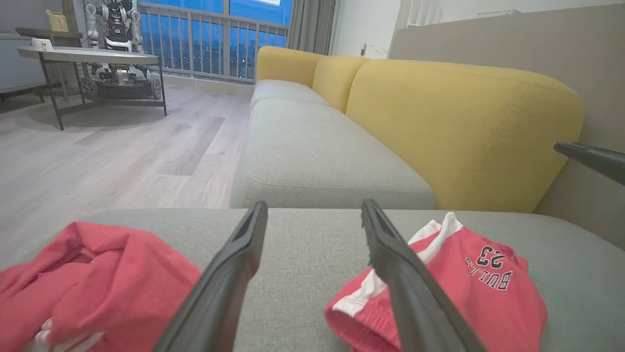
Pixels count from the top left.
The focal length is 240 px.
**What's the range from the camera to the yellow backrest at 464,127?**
In this image, the depth of the yellow backrest at 464,127 is roughly 62.1 centimetres.

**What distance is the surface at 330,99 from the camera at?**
In this image, the depth of the surface at 330,99 is roughly 170.7 centimetres.

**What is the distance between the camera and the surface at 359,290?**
The estimated depth of the surface at 359,290 from the camera is 21.8 centimetres.

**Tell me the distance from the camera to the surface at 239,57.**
In this image, the depth of the surface at 239,57 is roughly 301.0 centimetres.

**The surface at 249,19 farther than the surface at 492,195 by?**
The extra depth of the surface at 249,19 over the surface at 492,195 is 224.2 centimetres.

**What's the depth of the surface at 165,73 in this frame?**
Judging by eye, the surface at 165,73 is 290.3 centimetres from the camera.

